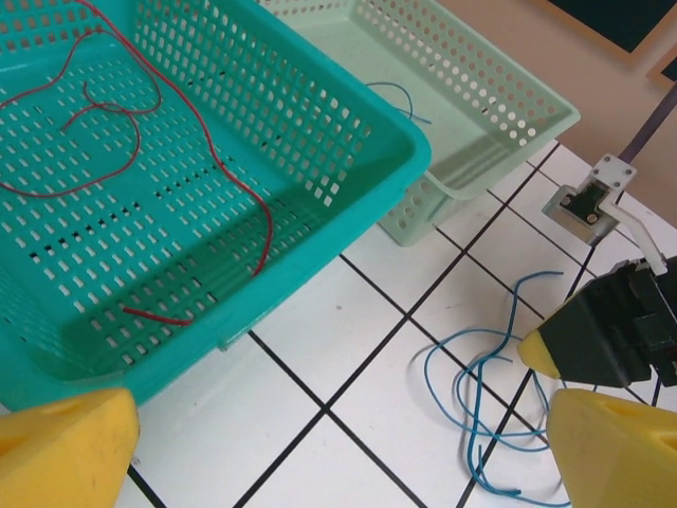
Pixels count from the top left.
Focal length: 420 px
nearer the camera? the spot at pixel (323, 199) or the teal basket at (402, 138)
teal basket at (402, 138)
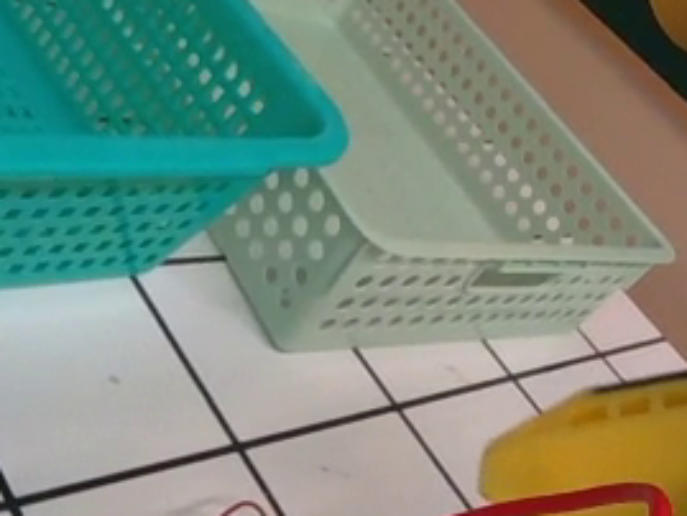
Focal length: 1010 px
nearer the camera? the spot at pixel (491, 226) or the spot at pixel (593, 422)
spot at pixel (593, 422)
